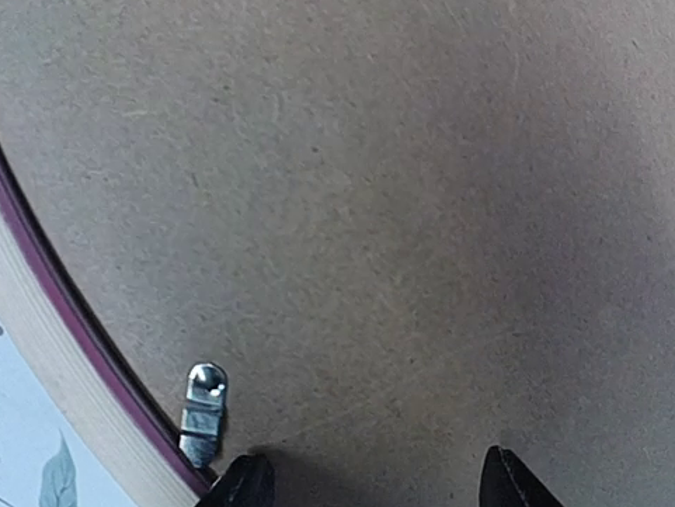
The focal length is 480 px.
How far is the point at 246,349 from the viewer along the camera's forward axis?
99mm

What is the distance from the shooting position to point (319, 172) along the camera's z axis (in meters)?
0.098

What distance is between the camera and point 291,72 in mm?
95

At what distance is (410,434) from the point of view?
4.18 inches

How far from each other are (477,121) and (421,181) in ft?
0.064

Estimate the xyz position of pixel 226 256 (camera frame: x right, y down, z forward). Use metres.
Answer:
(-0.023, 0.001, 0.097)

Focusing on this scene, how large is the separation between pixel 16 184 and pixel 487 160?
0.348ft

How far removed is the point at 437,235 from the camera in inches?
4.04

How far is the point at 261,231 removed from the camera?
0.320 feet

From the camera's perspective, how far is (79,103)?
90 millimetres

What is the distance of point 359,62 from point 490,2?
0.121ft

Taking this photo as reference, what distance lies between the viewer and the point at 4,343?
0.101 metres

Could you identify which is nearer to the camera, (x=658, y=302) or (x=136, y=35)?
(x=136, y=35)

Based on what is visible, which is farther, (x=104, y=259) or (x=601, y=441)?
(x=601, y=441)

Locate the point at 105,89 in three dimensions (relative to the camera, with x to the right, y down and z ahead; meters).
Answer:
(-0.050, -0.034, 0.090)

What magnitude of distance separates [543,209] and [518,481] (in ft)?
0.202

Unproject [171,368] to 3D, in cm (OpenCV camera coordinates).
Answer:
(-3.6, 2.5, 9.8)

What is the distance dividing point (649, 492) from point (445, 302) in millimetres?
104

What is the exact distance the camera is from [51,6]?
8.6 centimetres
